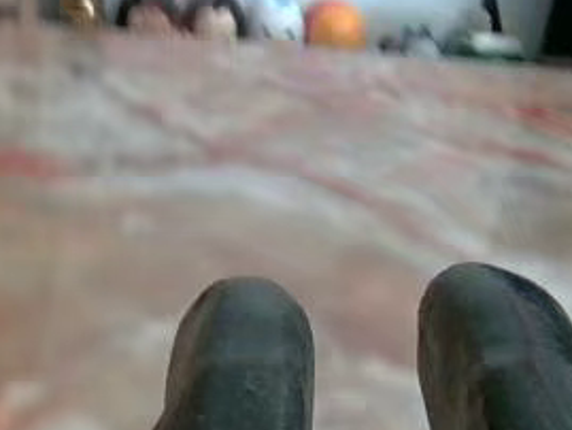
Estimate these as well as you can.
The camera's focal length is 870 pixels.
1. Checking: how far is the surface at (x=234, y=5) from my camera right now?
I'd estimate 56.0 inches.
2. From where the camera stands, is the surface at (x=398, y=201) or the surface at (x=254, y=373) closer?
The surface at (x=254, y=373) is nearer.
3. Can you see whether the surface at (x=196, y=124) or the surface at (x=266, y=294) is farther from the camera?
The surface at (x=196, y=124) is the more distant one.
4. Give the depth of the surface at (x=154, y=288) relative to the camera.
Approximately 14.0 inches.
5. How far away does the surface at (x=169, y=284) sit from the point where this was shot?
The depth is 14.2 inches.
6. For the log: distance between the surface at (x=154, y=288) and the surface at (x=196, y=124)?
Somewhere around 9.2 inches.
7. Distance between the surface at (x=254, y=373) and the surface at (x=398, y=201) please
Roughly 16.2 inches.
